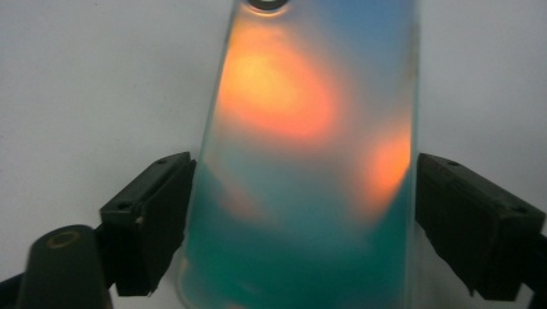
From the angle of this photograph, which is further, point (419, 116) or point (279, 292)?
point (419, 116)

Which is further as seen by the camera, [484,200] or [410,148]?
[410,148]

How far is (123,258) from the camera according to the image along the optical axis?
0.196 ft

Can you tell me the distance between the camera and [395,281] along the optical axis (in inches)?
3.19

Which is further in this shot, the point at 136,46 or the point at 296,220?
the point at 136,46

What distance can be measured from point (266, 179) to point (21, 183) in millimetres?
93

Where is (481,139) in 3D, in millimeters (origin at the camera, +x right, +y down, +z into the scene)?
(80, -5, 107)

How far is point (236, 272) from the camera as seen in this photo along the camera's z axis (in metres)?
0.084

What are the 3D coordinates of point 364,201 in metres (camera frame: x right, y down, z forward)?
(0.028, 0.015, 0.087)

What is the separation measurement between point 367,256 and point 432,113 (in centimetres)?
6.4

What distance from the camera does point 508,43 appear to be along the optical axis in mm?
117

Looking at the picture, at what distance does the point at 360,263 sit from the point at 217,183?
0.050m

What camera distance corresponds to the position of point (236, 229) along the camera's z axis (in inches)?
3.40

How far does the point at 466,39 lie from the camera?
0.117 m

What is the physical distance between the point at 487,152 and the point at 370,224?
6.0 centimetres

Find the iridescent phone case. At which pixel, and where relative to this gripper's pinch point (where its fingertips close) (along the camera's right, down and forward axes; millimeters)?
(310, 155), offset (3, -6, -21)

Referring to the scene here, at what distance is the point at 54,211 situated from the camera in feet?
0.333

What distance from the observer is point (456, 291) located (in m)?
0.087
